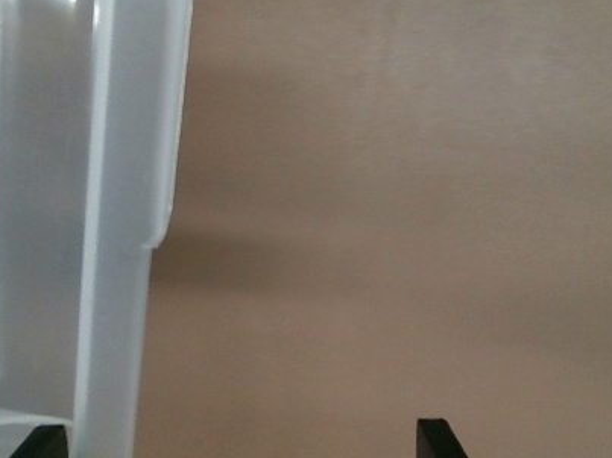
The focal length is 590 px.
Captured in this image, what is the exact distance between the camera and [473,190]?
31.4 cm

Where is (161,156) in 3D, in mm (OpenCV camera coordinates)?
(-39, -20, 157)

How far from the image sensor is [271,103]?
297mm

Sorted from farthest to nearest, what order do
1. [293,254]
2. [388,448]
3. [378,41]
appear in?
[388,448] > [293,254] > [378,41]

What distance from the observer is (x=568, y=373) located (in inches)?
13.50

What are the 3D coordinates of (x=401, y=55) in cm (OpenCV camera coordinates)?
(4.8, -8.7, 29.4)

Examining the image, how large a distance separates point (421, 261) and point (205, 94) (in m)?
0.14

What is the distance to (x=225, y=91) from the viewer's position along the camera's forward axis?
29.5cm

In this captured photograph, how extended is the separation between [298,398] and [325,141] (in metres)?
0.15

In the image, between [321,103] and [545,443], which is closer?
[321,103]

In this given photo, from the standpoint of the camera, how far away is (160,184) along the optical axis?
158 mm

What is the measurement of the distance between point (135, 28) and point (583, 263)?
0.28 m

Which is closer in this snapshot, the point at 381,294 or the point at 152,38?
the point at 152,38

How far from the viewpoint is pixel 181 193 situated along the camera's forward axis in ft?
1.01

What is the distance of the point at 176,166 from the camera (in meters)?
0.30

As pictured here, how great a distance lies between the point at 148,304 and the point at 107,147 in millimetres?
185

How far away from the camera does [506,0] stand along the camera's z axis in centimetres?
29.1

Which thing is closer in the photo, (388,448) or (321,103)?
(321,103)

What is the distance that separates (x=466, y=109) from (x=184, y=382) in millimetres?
215

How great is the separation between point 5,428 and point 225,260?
13.0 centimetres

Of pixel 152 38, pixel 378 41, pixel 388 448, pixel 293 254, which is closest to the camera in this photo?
pixel 152 38

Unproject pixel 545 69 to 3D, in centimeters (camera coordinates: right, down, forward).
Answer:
(12.1, -8.1, 30.0)

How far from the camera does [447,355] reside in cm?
33.6
